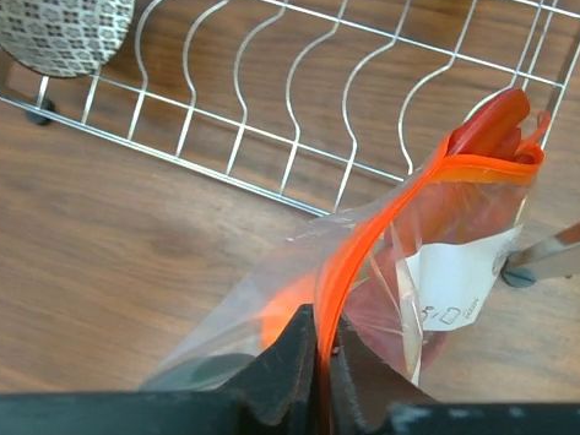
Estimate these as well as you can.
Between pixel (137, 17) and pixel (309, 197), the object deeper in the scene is pixel (137, 17).
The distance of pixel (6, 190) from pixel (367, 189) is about 0.301 meters.
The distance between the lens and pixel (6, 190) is 0.419 meters.
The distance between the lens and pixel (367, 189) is 0.335 meters.
